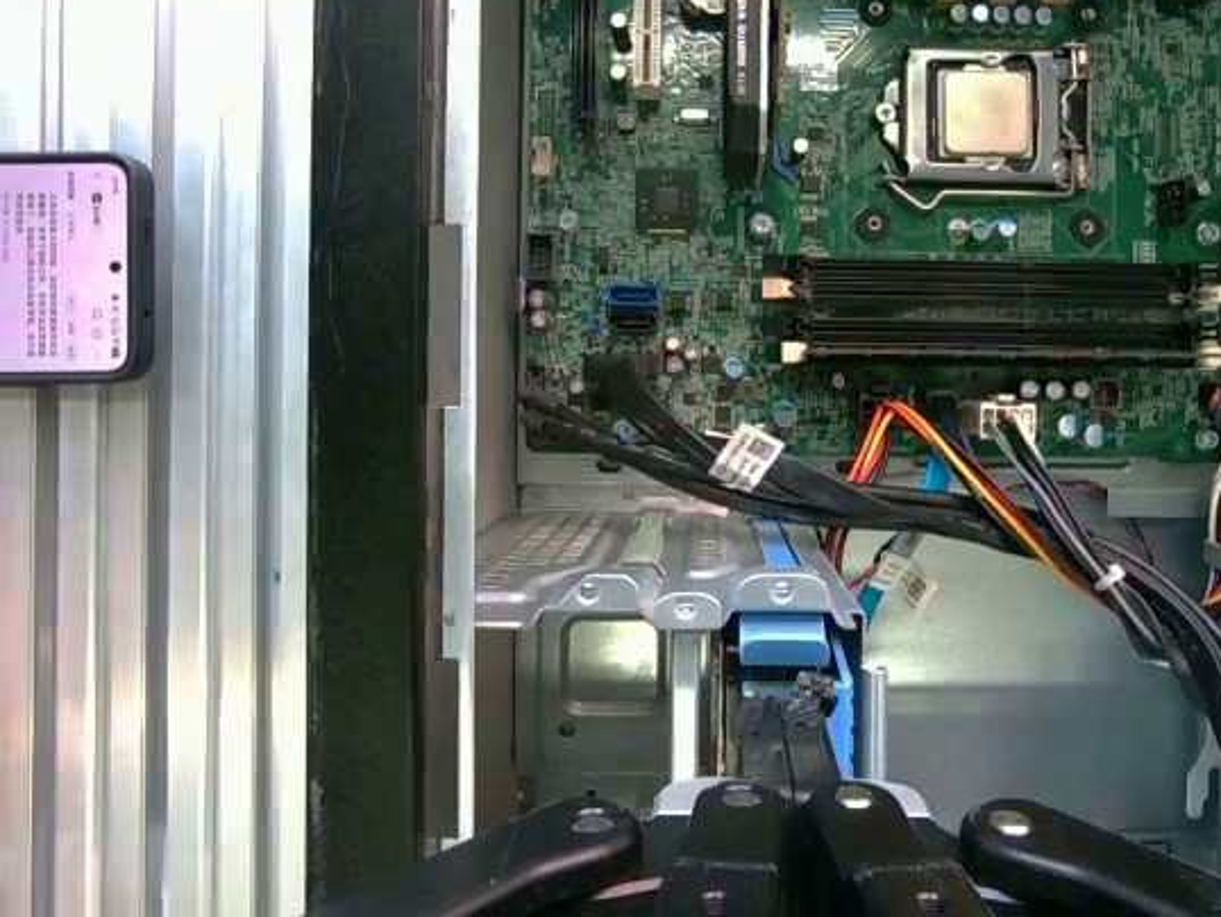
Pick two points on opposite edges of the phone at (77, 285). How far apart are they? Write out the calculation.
Physical size: about 7.8 cm
Opposite edges: (77, 155), (77, 380)
Size in pixels = 380 - 155 = 225 px
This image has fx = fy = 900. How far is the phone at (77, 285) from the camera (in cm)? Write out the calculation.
Depth = focal length * physical size / size in pixels = 900 * 7.8 / 225 = 31.2 cm
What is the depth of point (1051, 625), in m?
0.333
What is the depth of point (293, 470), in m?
0.323
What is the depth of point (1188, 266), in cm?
30.4
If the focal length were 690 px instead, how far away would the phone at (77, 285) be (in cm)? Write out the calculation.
Depth = focal length * physical size / size in pixels = 690 * 7.8 / 225 = 23.9 cm
